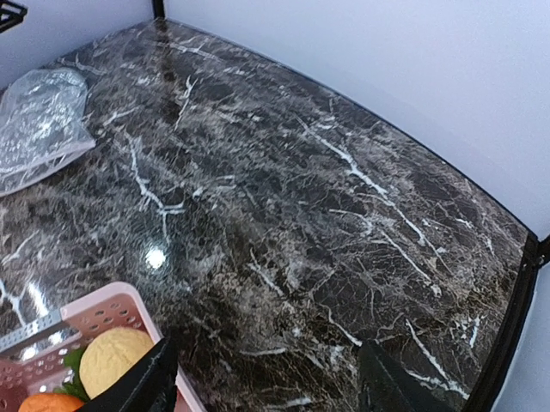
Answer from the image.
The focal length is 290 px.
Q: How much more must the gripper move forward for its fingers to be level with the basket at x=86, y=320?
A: Approx. 67 mm
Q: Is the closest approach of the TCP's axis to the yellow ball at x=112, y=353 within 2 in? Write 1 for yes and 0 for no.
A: 0
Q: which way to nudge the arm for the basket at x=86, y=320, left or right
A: Left
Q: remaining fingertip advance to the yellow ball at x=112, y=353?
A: Approx. 44 mm
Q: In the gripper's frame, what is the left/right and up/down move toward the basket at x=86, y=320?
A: Left: 140 mm, down: 72 mm
